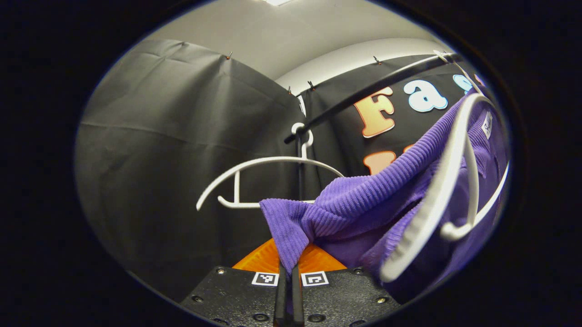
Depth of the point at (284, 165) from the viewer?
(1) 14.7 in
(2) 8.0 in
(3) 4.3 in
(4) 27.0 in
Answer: 4
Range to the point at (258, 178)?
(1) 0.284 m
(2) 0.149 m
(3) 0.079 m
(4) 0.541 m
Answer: 4
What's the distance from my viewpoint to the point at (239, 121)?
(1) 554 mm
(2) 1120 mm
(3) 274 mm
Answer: 1
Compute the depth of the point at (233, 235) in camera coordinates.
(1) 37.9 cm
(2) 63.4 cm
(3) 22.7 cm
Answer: 1
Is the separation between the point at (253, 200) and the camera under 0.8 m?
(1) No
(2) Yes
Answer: 2
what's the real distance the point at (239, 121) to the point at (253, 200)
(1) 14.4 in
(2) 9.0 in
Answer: 1
